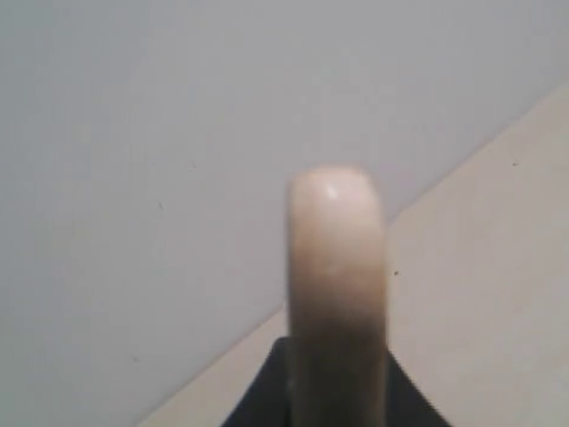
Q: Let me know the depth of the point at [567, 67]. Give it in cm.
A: 45.4
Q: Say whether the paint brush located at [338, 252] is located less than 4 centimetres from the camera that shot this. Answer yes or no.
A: No.
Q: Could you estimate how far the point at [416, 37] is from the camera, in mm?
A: 416
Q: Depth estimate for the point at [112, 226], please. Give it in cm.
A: 41.1
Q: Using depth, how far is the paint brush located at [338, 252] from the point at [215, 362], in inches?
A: 16.5
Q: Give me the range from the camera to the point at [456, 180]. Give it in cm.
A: 44.5
